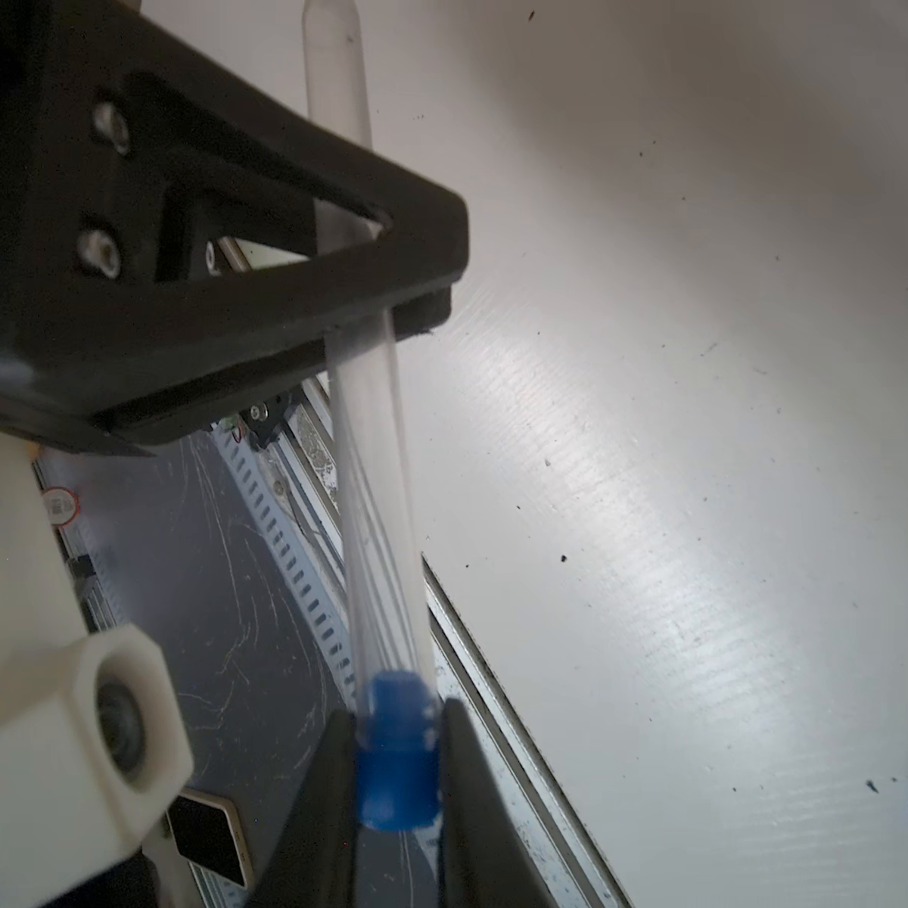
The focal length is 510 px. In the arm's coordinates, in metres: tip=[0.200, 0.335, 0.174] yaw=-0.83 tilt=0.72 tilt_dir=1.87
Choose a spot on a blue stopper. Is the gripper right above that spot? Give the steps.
Blue stopper: at (396, 773)
Where the gripper would land: (625, 515)
Offset right in the image ≈ 0.010 m (as if seen from straight overhead; perspective puts the point's pixel left of the landing spot)
Offset up in the image ≈ 0.005 m (as if seen from straight overhead; perspective puts the point's pixel below the landing spot)
Image right, in the arm's axes = (cos(yaw), sin(yaw)) = (cos(-0.83), sin(-0.83)) = (0.675, -0.738)
Image up, in the arm's axes = (-sin(yaw), cos(yaw)) = (0.738, 0.675)
Move = offset right · image right + offset up · image up = 0.010 · (0.675, -0.738) + 0.005 · (0.738, 0.675) = (0.010, -0.004) m
Goal = tip + move = (0.200, 0.335) + (0.010, -0.004) = (0.210, 0.331) m
Distance to move = √(0.010² + (-0.004)²) = 0.011 m
Lined up (within 0.02 m)? 0.011 < 0.02, so yes
